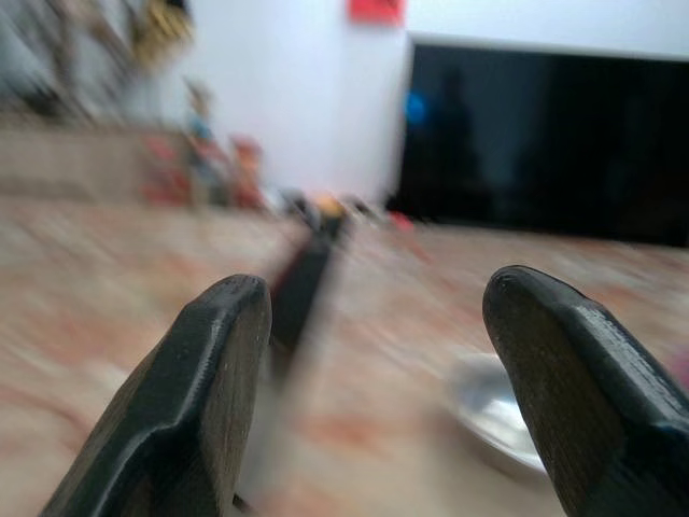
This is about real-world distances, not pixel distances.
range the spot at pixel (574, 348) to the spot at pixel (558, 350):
4 millimetres
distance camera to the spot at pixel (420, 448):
330 millimetres
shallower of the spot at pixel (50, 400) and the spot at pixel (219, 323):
the spot at pixel (219, 323)
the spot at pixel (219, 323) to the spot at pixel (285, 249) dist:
840 millimetres
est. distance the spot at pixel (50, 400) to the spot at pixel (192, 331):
374 millimetres
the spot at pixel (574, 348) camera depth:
68 millimetres
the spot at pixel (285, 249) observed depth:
905 millimetres
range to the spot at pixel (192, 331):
71 millimetres
